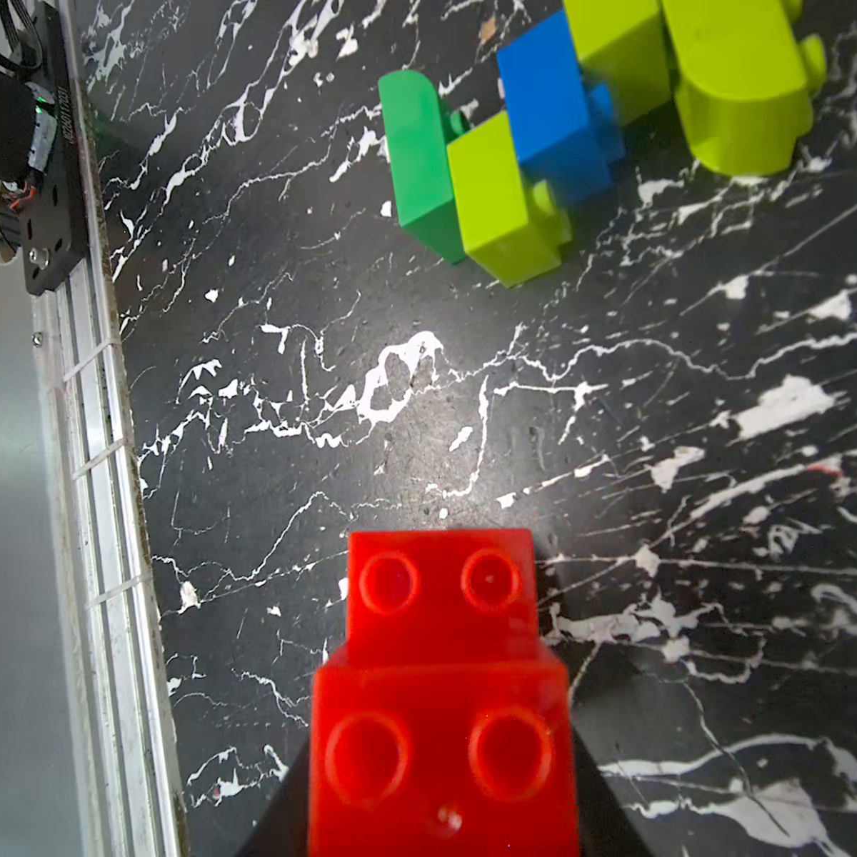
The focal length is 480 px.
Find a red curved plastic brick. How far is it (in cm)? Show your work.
Location: (443, 754)
Endpoints: (313, 693), (567, 693)
Size in the image = 567 - 313 = 254 px
Real size: about 3.1 cm
Distance = focal length * real size / size in the image = 480 * 3.1 / 254 = 5.9 cm
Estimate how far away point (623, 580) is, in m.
0.137
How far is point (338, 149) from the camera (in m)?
0.203
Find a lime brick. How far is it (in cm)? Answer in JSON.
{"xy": [515, 224], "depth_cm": 12.5}
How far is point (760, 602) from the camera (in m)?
0.120
